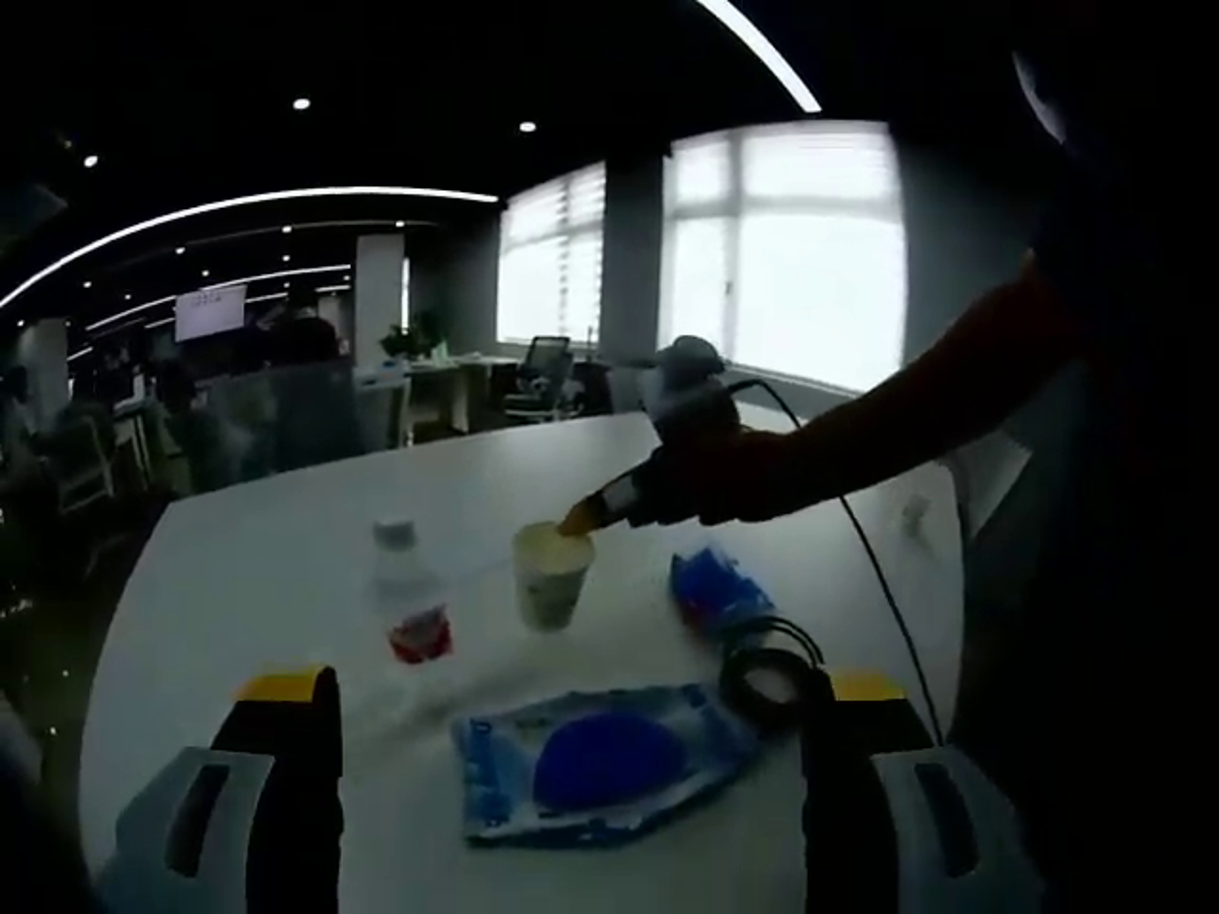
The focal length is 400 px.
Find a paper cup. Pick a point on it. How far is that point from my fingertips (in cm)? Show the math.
Where the fingertips would meet: pixel (582, 636), depth ≈ 12.4 cm
Paper cup: pixel (549, 576), depth ≈ 31.7 cm
Ahead = object depth - fingertip depth = 31.7 - 12.4 = 19.3 cm
Right of the fingertips ≈ -3.0 cm
Down from the fingertips ≈ 2.6 cm
Total distance = √(ahead² + right² + down²) = √(19.3² + (-3.0)² + 2.6²) = 19.7 cm
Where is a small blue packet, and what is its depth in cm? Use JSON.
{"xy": [719, 585], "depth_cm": 43.0}
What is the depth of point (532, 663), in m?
0.35
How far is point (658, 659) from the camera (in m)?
0.35
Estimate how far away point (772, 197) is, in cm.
172.2
